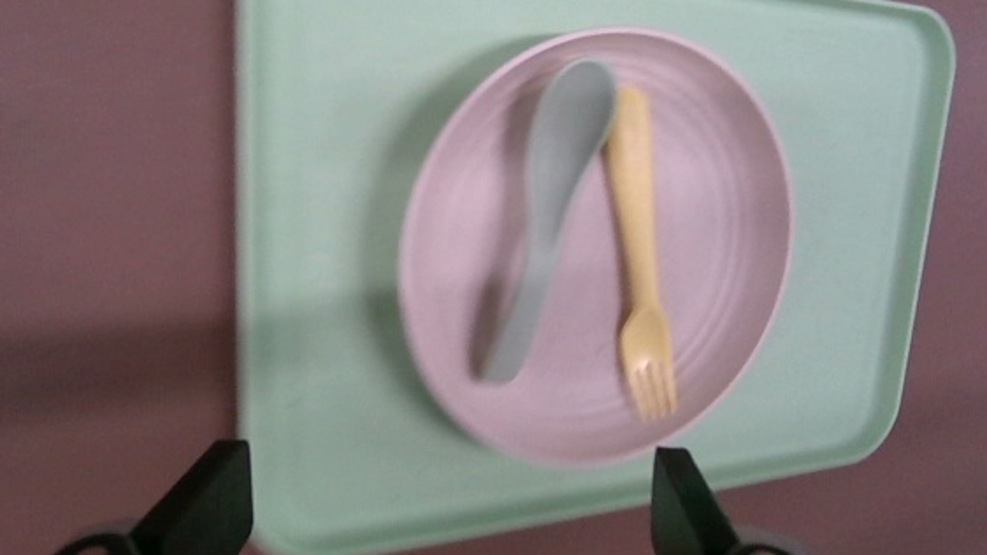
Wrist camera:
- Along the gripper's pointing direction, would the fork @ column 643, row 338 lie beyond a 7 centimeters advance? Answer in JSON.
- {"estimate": true}
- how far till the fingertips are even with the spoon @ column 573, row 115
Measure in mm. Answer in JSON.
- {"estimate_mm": 143}
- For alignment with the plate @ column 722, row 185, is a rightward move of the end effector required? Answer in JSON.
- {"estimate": true}
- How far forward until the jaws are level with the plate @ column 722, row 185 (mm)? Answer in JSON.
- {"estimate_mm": 181}
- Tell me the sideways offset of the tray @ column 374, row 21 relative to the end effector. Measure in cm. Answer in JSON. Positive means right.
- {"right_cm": -3.8}
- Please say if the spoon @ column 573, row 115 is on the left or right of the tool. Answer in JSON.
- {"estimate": "right"}
